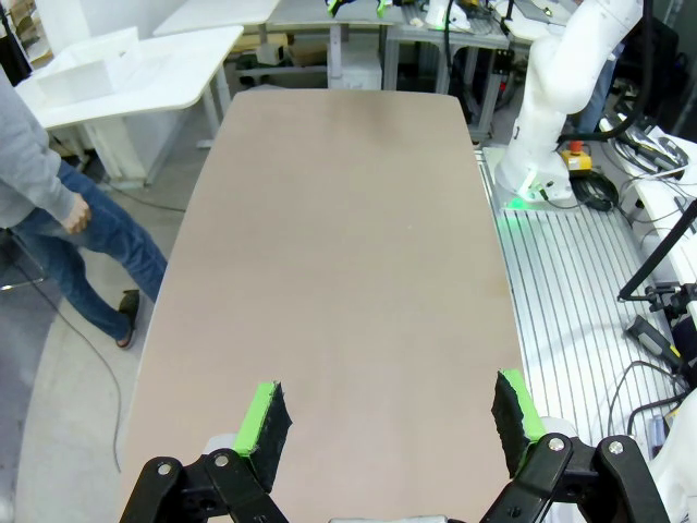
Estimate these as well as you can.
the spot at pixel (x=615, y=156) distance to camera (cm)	97.2
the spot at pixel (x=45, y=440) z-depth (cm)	124.6
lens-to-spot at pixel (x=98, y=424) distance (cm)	132.0
